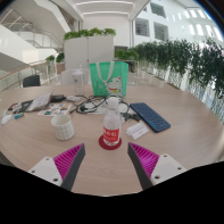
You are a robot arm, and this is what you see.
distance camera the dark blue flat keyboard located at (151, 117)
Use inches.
19.0 inches.

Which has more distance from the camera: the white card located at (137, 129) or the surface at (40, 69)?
The surface at (40, 69).

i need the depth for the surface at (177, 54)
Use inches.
72.6 inches.

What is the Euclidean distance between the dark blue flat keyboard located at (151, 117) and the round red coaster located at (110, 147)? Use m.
0.270 meters.

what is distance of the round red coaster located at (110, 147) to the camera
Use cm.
34.0 centimeters.

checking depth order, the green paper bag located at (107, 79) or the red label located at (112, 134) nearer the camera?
The red label.

